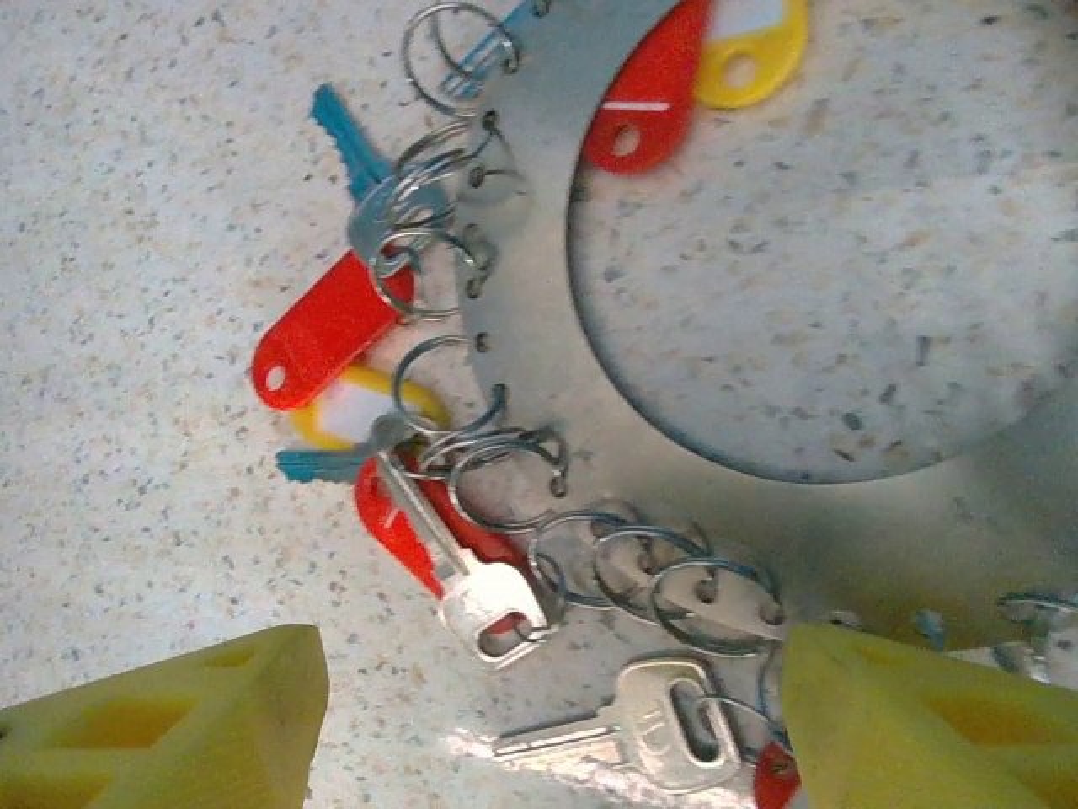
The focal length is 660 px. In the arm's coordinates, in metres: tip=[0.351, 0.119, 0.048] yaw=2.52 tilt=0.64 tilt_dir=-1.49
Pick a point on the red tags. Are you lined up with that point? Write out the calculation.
Red tags: at (329, 329)
Spot straight below the gripper: (634, 592)
Gap right in the picture ≈ -0.070 m
Gap up in the picture ≈ 0.055 m
Picture right, in the arm's axes = (cos(yaw), sin(yaw)) = (cos(2.52), sin(2.52)) = (-0.813, 0.582)
Picture up, in the arm's axes = (-sin(yaw), cos(yaw)) = (-0.582, -0.813)
Move = gap right × picture right + gap up × picture up = -0.070 × (-0.813, 0.582) + 0.055 × (-0.582, -0.813) = (0.025, -0.085) m
Target = tip + move = (0.351, 0.119) + (0.025, -0.085) = (0.376, 0.034) m
Distance to move = √(0.025² + (-0.085)²) = 0.089 m
Lined up (within 0.02 m)? 0.089 ≥ 0.02, so no
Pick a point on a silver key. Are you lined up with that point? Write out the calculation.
Silver key: at (649, 723)
Spot straight below the gripper: (634, 592)
Gap right in the picture ≈ 0.002 m
Gap up in the picture ≈ -0.025 m
Picture right, in the arm's axes = (cos(yaw), sin(yaw)) = (cos(2.52), sin(2.52)) = (-0.813, 0.582)
Picture up, in the arm's axes = (-sin(yaw), cos(yaw)) = (-0.582, -0.813)
Move = gap right × picture right + gap up × picture up = 0.002 × (-0.813, 0.582) + (-0.025) × (-0.582, -0.813) = (0.013, 0.021) m
Target = tip + move = (0.351, 0.119) + (0.013, 0.021) = (0.364, 0.140) m
Distance to move = √(0.013² + 0.021²) = 0.025 m
Lined up (within 0.02 m)? 0.025 ≥ 0.02, so no
